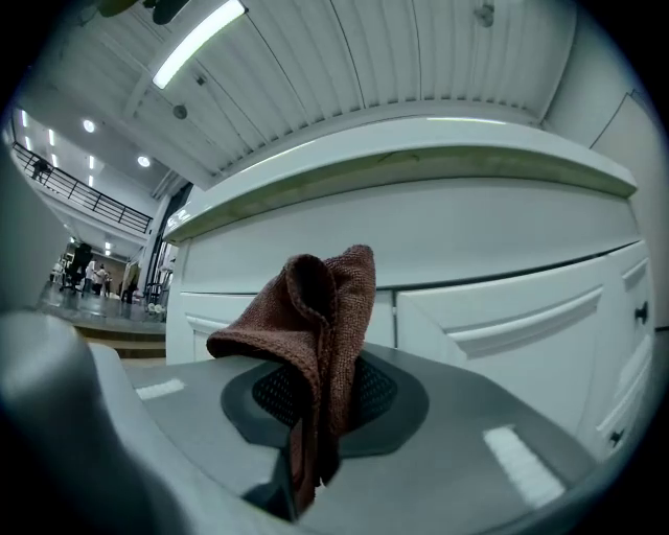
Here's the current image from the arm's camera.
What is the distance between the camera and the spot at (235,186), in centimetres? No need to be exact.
Roughly 15 centimetres from the viewpoint.
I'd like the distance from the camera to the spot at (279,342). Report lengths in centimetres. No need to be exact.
Depth: 7 centimetres.
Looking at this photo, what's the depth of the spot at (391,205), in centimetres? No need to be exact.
Roughly 13 centimetres from the viewpoint.
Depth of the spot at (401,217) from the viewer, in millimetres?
Estimated at 122 millimetres.
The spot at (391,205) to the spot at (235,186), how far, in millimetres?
169 millimetres or so.
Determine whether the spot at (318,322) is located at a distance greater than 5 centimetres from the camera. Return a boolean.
true
